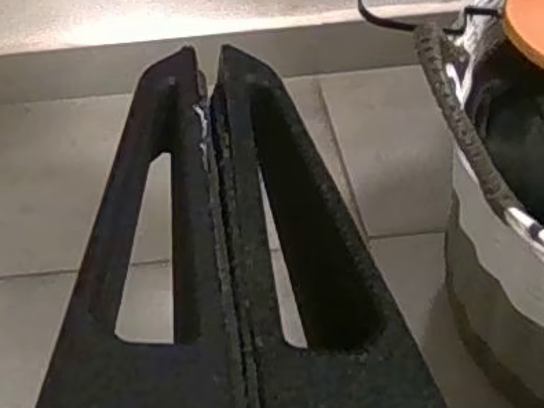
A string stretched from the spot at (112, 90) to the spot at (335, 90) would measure 10 inches.
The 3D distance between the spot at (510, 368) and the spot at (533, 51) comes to 9 inches.
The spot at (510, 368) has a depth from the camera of 28 inches.
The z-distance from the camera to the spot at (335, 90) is 39 inches.
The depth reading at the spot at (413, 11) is 39 inches.
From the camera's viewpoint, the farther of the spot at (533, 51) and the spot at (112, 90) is the spot at (112, 90).
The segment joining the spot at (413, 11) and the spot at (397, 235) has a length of 10 inches.
